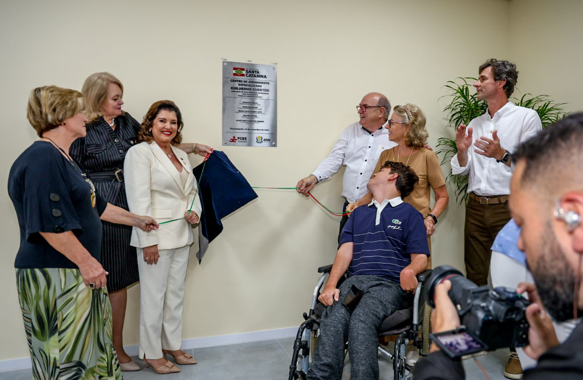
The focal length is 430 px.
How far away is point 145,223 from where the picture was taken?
2.52 meters

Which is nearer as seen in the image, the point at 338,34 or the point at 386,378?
the point at 386,378

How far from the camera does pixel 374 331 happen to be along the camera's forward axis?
2057 mm

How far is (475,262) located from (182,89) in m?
2.46

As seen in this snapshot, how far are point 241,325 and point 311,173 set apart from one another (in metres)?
1.29

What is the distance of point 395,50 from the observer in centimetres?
359

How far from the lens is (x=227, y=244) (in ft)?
10.4

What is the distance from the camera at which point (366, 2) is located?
11.4 feet

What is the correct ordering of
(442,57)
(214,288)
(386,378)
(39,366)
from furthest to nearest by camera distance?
1. (442,57)
2. (214,288)
3. (386,378)
4. (39,366)

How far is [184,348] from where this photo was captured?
3078mm

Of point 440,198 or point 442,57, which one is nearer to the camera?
point 440,198

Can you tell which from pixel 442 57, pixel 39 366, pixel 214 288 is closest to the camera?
pixel 39 366

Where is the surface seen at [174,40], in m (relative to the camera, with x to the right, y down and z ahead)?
(-0.82, -1.04, 2.98)

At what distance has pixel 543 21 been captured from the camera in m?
3.64

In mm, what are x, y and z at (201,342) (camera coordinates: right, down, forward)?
(-651, 1111, 3115)

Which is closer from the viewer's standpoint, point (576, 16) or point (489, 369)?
point (489, 369)

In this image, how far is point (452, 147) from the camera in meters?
3.71

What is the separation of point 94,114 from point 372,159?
192cm

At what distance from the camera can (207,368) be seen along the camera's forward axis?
2.78m

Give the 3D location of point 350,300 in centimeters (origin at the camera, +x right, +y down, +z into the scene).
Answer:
(31, 58, 223)

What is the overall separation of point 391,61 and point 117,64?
84.1 inches

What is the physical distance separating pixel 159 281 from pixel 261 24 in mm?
1966

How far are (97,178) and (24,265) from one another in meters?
1.10
